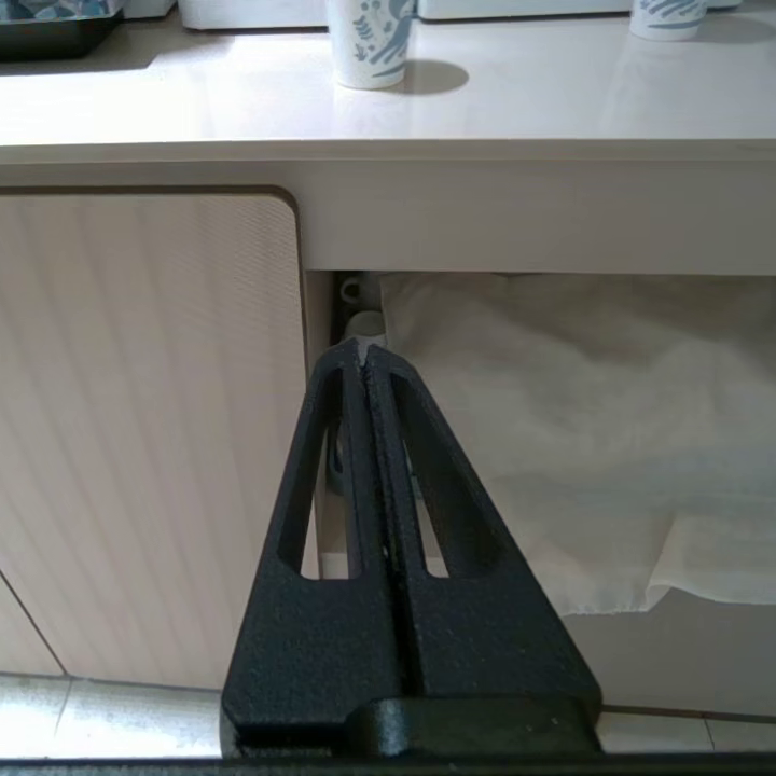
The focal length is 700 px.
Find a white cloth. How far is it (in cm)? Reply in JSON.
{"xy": [724, 427], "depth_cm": 73.2}
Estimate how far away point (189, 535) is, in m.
0.781
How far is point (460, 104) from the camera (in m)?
0.495
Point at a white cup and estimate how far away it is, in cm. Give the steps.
Location: (379, 63)
Edges: (332, 44), (407, 44)
Apparent span = 407 - 332 = 75 px
True span ~ 5.4 cm
Depth = focal length * true span / apparent span = 700 * 5.4 / 75 = 50.4 cm
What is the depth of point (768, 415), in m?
0.718
